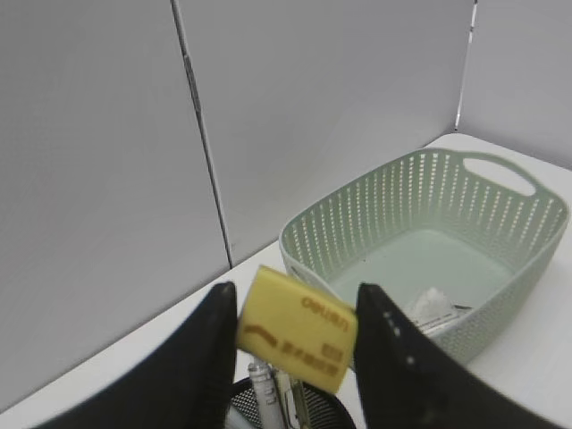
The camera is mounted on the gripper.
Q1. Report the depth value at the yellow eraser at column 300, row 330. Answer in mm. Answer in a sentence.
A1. The yellow eraser at column 300, row 330 has a depth from the camera of 111 mm.

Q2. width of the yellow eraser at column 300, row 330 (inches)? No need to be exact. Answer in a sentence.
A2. Width-wise, the yellow eraser at column 300, row 330 comes in at 1 in.

